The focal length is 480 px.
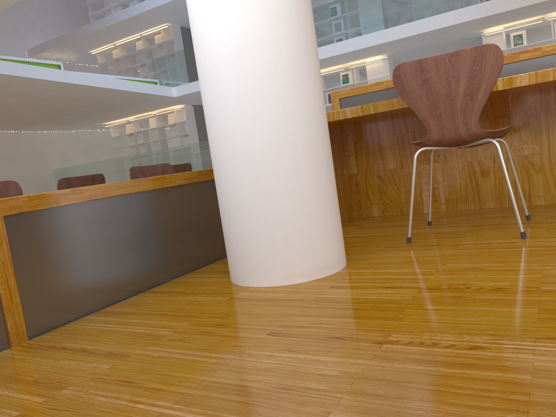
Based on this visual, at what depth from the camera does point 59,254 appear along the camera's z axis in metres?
1.49

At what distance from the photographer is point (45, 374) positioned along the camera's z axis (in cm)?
110

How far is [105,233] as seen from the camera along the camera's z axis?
1648mm

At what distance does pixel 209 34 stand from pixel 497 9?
7.34 metres

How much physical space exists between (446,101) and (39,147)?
13.6 meters

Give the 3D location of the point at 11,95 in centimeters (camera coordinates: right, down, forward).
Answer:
(-510, -215, 920)

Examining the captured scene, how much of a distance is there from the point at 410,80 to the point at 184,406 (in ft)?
4.73

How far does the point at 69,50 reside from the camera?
511 inches

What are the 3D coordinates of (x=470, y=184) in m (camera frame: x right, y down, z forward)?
(1.01, -0.13, 2.51)

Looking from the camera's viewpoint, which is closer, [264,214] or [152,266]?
[264,214]

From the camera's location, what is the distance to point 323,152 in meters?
1.61

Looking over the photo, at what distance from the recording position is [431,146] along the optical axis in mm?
1881

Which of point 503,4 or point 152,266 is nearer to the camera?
point 152,266

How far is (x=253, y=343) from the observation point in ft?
3.60

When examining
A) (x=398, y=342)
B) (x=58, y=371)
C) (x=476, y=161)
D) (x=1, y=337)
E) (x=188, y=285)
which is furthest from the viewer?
(x=476, y=161)

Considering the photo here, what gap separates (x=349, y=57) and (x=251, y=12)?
822cm

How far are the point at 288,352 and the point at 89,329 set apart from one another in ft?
2.23

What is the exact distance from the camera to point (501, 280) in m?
1.28

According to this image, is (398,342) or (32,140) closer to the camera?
(398,342)

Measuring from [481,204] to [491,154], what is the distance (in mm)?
261

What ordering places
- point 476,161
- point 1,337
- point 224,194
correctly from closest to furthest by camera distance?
point 1,337, point 224,194, point 476,161

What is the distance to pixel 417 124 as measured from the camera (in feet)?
8.53

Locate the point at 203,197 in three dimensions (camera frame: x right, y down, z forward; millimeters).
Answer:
(-327, -46, 2109)
